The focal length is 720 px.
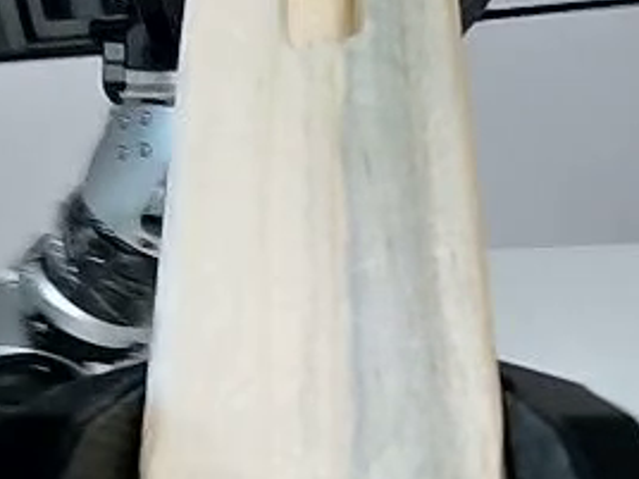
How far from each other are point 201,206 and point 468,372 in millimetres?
40

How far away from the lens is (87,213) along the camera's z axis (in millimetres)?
329

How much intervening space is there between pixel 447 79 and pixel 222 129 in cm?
3.1

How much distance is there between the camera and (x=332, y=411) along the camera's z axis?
0.078 metres

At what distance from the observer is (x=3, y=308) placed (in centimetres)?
35.2

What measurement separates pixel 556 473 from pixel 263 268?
42mm

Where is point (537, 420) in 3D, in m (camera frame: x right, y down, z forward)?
(0.022, 0.018, 0.071)

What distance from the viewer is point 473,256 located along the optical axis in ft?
0.285

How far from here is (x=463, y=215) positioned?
0.089 metres

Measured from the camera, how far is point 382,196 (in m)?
0.091

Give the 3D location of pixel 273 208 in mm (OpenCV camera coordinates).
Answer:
(-6, -4, 92)

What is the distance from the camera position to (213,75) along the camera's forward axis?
104mm

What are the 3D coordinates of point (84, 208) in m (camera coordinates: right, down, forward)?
(-0.104, -0.013, 0.329)

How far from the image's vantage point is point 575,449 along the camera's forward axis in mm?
65

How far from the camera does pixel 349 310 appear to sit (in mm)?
84
